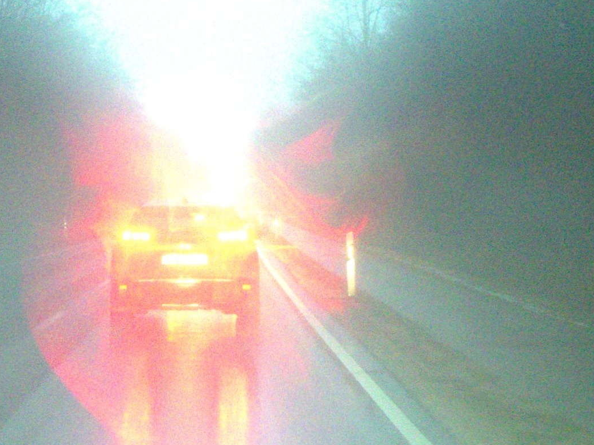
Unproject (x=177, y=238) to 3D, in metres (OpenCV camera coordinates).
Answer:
(-1.32, 0.17, 21.56)

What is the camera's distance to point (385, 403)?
49.4 ft

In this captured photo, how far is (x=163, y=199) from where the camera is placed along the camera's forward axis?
70.9 feet

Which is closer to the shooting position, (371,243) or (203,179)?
(203,179)

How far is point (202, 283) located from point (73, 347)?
1591mm

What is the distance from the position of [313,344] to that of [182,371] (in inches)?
59.3

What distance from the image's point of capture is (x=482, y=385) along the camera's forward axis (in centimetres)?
1728

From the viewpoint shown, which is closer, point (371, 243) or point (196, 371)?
point (196, 371)

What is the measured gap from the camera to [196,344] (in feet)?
70.9

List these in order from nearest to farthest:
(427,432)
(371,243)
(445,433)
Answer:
1. (445,433)
2. (427,432)
3. (371,243)

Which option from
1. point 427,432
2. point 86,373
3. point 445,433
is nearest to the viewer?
point 445,433

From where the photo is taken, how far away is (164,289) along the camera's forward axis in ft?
70.8

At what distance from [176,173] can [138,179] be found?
1.40 feet

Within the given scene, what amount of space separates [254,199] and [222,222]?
454 millimetres

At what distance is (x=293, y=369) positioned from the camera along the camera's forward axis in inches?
849

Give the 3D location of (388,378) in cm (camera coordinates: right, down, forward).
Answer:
(78, 132, 1668)

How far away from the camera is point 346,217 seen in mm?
32433

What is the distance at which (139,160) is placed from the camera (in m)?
21.7

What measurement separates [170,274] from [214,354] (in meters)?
1.03

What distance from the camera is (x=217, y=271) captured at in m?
21.6

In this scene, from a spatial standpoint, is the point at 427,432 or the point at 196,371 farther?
the point at 196,371

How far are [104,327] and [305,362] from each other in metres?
2.26

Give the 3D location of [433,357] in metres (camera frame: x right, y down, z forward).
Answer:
(1.41, 1.39, 20.21)
